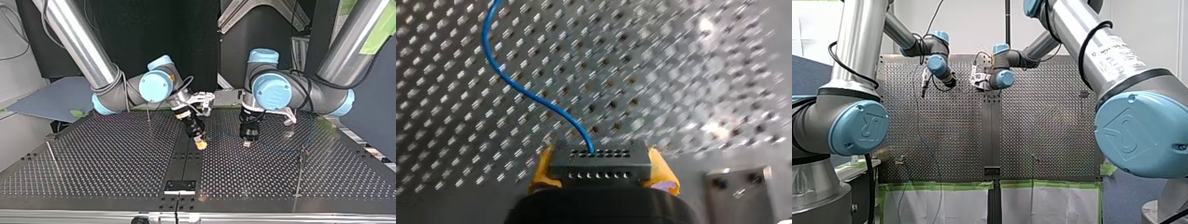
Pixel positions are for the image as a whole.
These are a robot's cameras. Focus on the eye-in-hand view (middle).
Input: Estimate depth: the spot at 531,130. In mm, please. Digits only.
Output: 254
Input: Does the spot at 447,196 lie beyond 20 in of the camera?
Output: nope
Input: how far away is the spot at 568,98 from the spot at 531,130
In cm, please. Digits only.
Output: 4.6
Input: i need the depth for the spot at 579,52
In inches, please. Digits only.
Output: 9.9
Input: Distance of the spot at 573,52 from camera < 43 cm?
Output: yep
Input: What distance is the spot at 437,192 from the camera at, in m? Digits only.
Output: 0.261
